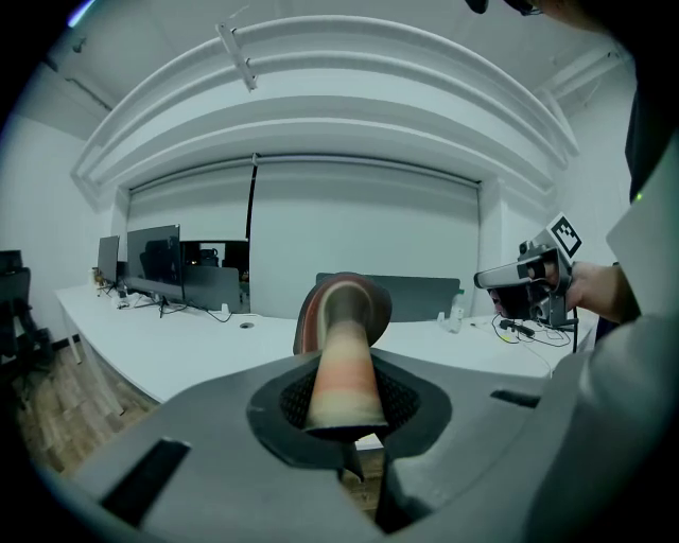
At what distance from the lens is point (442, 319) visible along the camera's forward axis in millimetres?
806

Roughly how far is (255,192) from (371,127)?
86.8cm

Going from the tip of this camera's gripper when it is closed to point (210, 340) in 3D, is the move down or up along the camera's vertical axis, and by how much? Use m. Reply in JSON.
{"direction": "down", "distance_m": 0.225}

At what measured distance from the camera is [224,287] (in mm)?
742

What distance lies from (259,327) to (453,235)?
138.0 centimetres

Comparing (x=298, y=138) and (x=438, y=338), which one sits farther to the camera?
(x=298, y=138)

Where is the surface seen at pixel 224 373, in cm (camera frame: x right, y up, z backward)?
(-33.9, -30.3, -35.8)

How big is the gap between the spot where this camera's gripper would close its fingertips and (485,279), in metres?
0.217

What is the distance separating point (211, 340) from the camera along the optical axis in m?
0.497

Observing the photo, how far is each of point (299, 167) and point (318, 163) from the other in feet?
0.436

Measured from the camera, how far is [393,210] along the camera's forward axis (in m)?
1.017

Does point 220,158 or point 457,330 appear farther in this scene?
point 220,158

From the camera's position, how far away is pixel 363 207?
1009mm

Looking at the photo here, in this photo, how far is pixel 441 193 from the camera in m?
1.016

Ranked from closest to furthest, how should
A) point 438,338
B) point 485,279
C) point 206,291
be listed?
point 485,279 < point 438,338 < point 206,291

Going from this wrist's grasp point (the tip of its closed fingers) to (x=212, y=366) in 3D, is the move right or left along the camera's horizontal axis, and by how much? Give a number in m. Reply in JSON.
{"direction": "left", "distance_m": 0.402}

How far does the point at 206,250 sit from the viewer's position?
1003mm

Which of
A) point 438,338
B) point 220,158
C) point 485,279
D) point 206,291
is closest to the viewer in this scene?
point 485,279

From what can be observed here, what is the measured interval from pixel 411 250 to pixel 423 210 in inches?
12.19

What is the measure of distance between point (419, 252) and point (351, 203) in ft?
1.890

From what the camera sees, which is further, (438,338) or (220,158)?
(220,158)

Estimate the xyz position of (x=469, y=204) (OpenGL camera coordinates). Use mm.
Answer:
(1032, 531, -1029)

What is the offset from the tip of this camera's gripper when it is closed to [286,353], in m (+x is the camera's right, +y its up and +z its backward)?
(-0.196, -0.239, -0.399)

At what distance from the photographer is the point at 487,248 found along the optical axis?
3.221ft

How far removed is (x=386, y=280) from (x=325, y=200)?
25.34 inches

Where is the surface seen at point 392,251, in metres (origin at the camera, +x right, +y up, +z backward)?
(0.343, 0.123, -1.039)

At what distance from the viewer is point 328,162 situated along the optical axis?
3.201 feet
